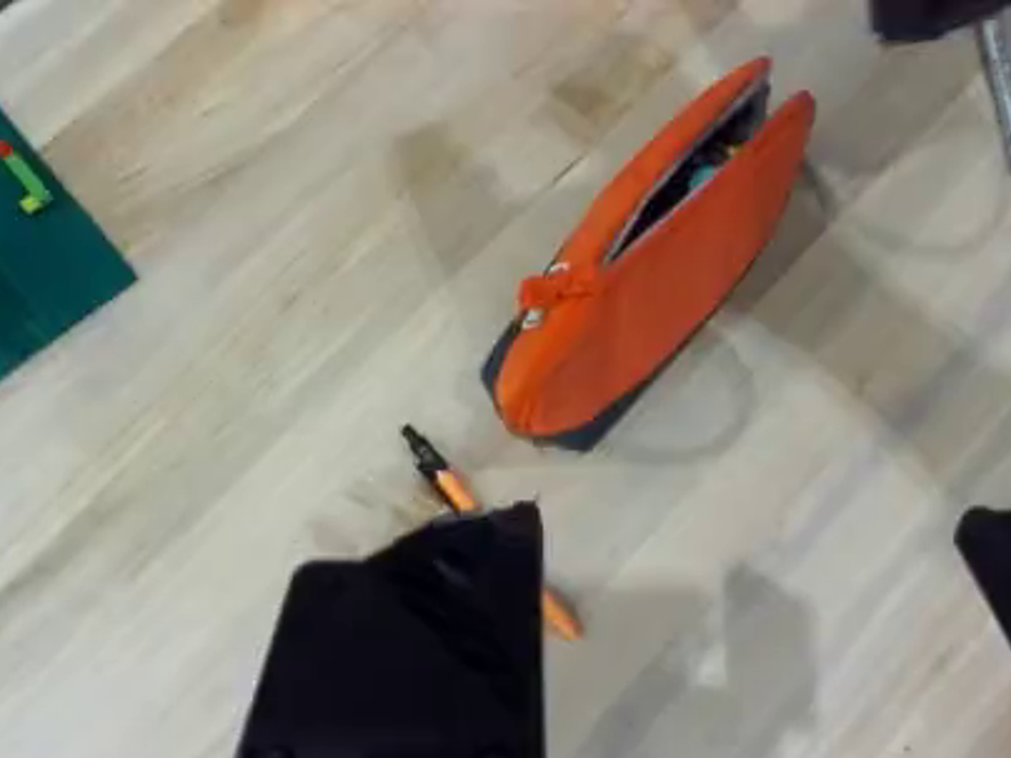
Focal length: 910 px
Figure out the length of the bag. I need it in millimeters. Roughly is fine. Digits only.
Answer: 222
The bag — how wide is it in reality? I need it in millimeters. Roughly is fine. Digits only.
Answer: 87
